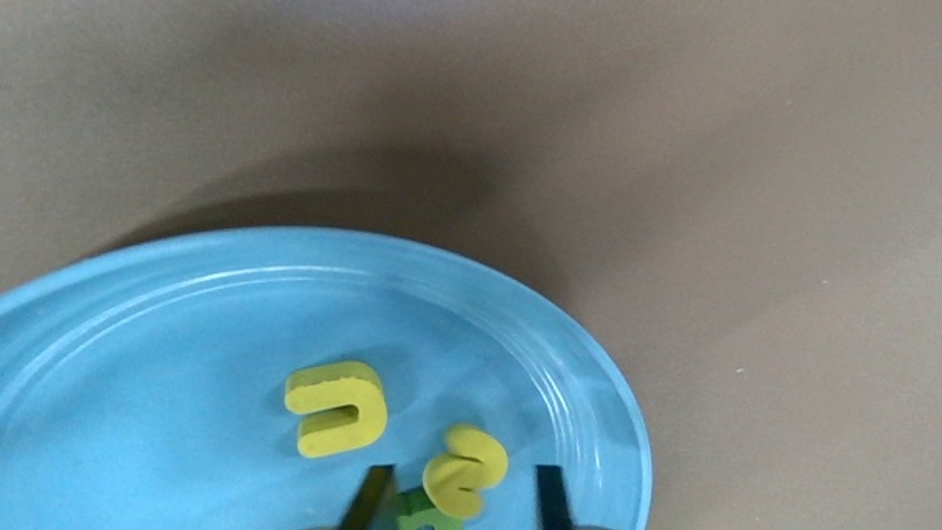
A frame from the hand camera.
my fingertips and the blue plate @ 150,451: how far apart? Distance is 0.083 metres.
